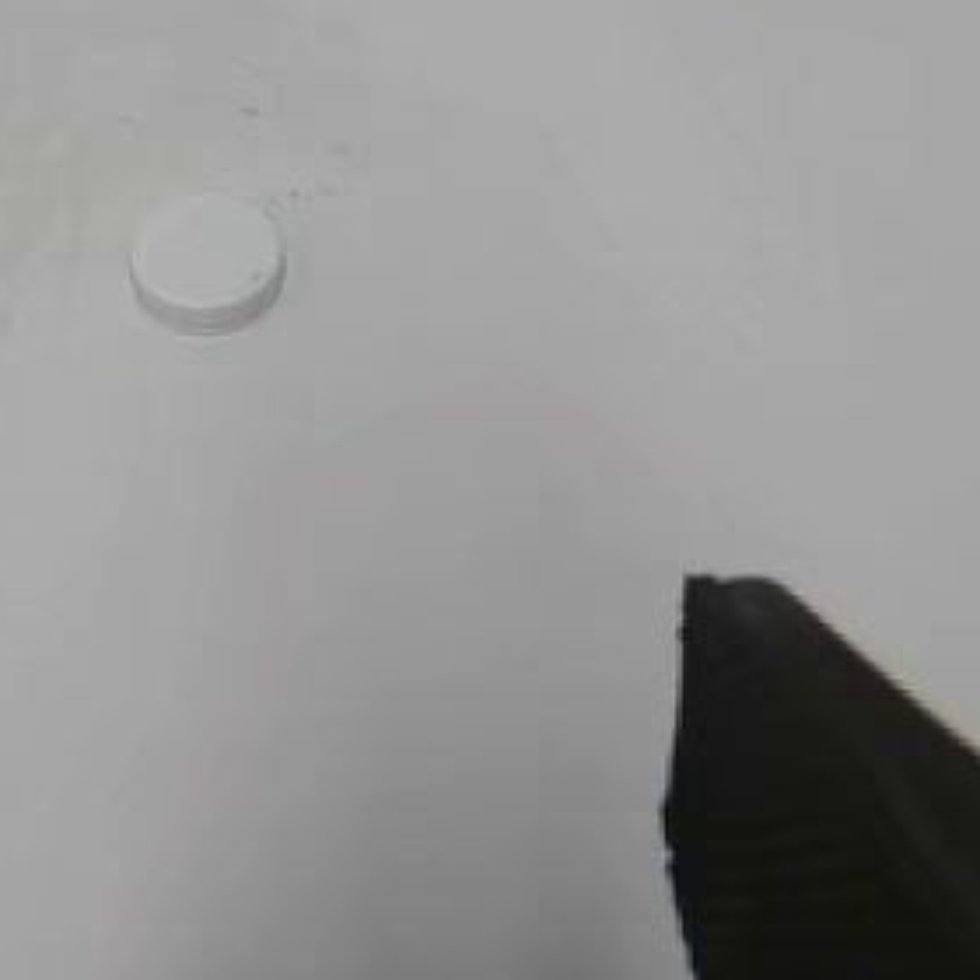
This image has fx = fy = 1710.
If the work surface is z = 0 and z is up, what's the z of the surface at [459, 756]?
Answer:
Measured up from the work surface, the surface at [459, 756] is at 0.0 centimeters.
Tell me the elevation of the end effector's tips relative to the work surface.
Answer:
The fingertips are 23.0 centimeters off the work surface.
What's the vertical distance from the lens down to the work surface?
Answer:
The camera is 34.3 centimeters above the work surface.
